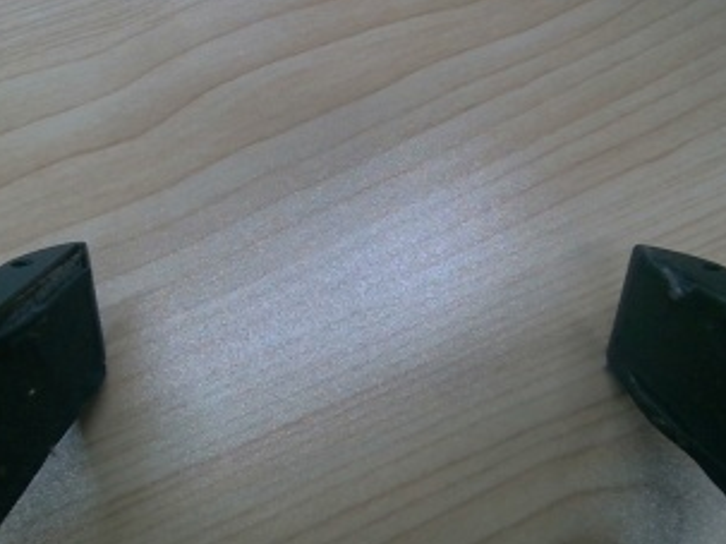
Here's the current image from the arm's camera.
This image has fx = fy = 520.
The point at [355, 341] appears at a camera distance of 10.3 cm.
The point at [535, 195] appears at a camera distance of 12.0 cm.
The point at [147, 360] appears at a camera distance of 9.7 cm.
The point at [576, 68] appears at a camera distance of 13.5 cm.
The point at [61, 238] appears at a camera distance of 10.4 cm.
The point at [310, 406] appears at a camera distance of 9.8 cm.
